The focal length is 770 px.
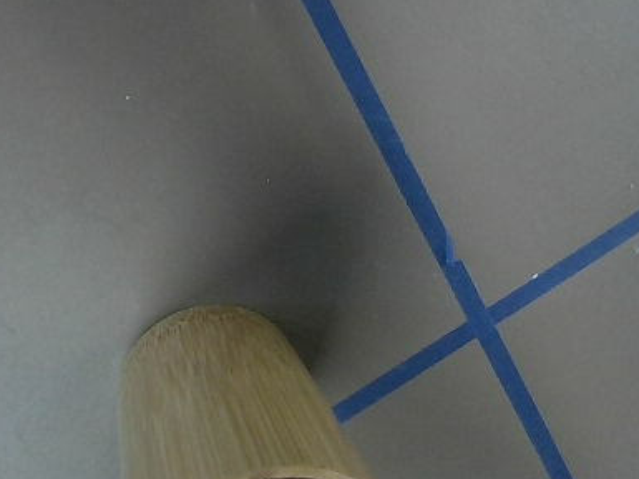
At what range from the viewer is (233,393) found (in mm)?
249

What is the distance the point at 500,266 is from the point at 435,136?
6.9 cm

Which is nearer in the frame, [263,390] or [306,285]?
[263,390]

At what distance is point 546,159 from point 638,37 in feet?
0.209

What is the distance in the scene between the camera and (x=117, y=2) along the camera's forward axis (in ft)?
0.917

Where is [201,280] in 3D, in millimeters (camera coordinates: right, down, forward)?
(-49, 17, 319)

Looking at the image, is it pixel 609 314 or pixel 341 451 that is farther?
pixel 609 314

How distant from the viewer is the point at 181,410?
24.5 cm

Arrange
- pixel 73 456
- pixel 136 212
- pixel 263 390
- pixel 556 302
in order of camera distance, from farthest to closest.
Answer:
1. pixel 556 302
2. pixel 73 456
3. pixel 136 212
4. pixel 263 390

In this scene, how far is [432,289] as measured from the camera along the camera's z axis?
0.349 m

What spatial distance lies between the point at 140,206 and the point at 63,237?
1.28 inches

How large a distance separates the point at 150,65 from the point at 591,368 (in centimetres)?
25.1

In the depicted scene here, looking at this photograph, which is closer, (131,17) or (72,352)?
(131,17)

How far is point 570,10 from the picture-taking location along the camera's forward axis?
1.082 feet

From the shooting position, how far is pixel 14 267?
0.970 ft

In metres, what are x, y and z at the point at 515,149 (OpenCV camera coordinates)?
(0.084, -0.039, 0.341)

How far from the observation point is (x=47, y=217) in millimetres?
294

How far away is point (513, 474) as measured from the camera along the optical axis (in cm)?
38.9

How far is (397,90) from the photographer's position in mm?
319

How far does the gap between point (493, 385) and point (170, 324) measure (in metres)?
0.158

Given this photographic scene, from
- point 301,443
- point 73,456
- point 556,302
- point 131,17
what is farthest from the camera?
point 556,302

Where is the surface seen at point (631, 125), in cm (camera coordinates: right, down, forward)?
(13.6, -5.0, 35.2)

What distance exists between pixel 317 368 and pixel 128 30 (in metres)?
0.165
